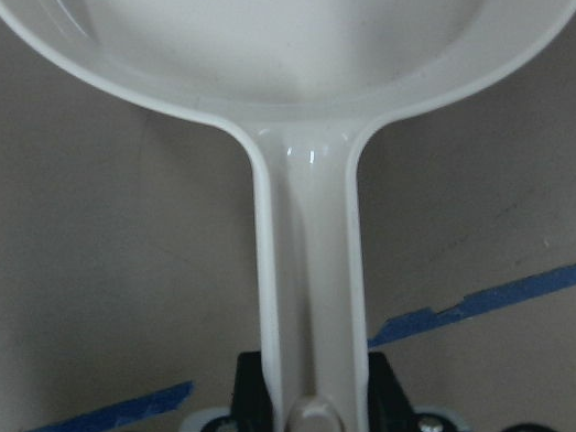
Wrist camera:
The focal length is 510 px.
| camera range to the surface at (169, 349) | 22.5 centimeters |
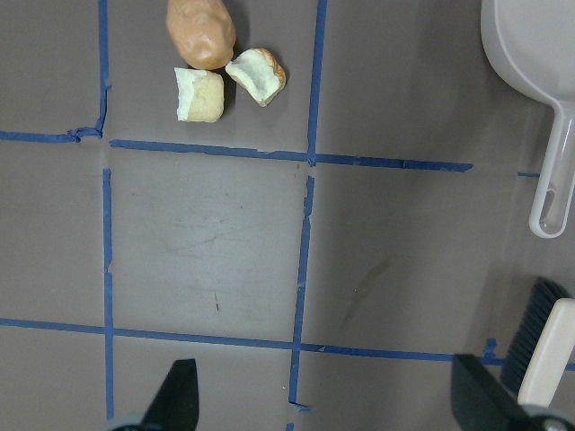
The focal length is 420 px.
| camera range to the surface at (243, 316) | 52.2 centimeters |
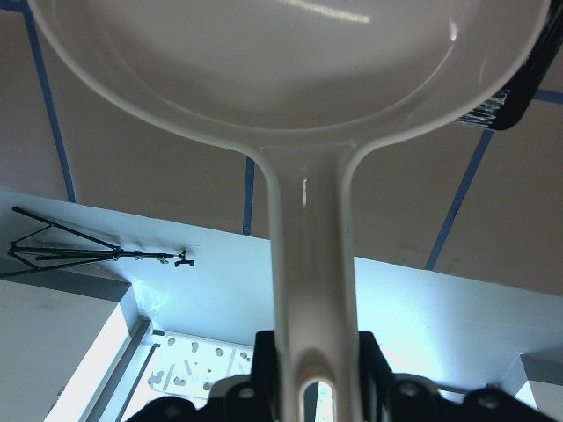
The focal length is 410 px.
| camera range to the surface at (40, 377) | 146.5 centimeters |
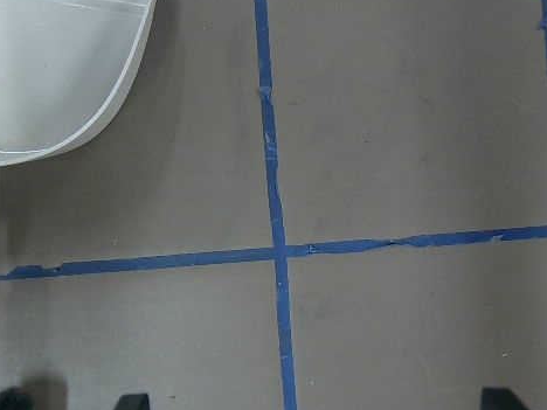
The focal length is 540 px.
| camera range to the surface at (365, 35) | 44.6 centimeters |
